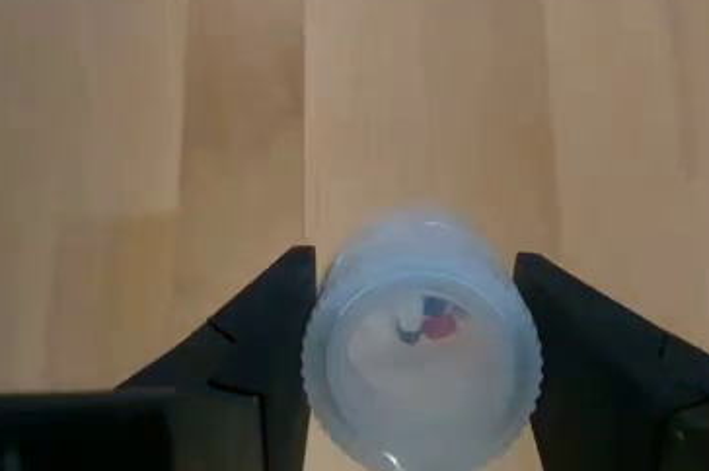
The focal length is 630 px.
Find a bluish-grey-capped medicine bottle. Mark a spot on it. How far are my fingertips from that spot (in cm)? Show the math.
Where the fingertips would meet: at (426, 283), depth ≈ 11.0 cm
Bluish-grey-capped medicine bottle: at (419, 366), depth ≈ 8.8 cm
Forward = object depth − fingertip depth = 8.8 − 11.0 = -2.2 cm
Right of the fingertips ≈ -0.3 cm
Down from the fingertips ≈ 0.8 cm
Total distance = √(forward² + right² + down²) = √((-2.2)² + (-0.3)² + 0.8²) = 2.4 cm
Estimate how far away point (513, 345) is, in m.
0.084
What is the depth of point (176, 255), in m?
0.234
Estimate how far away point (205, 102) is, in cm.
24.4
